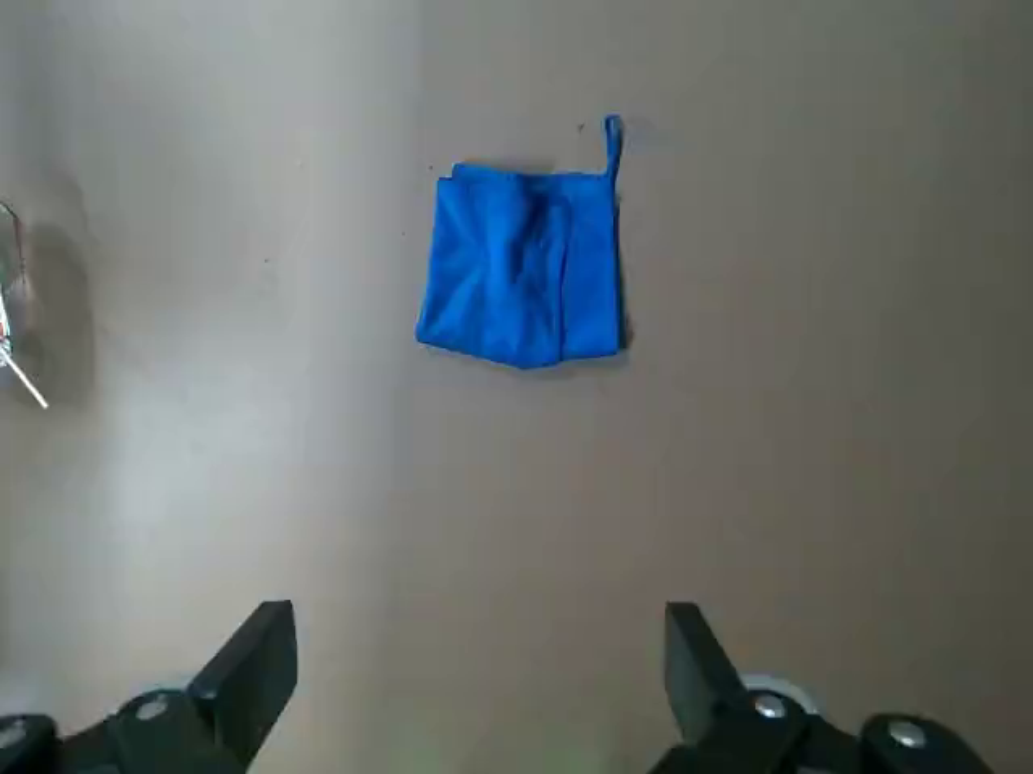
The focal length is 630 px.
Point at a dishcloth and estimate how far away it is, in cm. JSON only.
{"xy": [520, 263], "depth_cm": 49.2}
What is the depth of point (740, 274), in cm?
51.2
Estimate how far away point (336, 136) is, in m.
0.492
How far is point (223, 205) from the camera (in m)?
0.503
